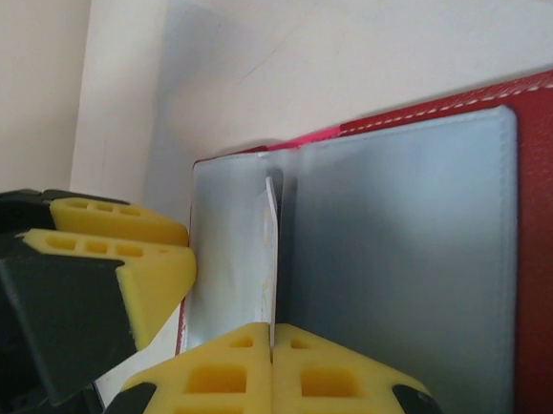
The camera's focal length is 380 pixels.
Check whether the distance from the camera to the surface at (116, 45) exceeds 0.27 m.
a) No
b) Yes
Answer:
b)
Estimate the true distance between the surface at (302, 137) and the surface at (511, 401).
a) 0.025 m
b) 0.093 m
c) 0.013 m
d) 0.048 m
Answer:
b)
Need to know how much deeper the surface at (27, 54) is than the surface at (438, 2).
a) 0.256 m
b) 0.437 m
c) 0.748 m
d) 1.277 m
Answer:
b)
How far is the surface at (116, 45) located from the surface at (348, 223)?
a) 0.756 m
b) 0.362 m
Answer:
b)
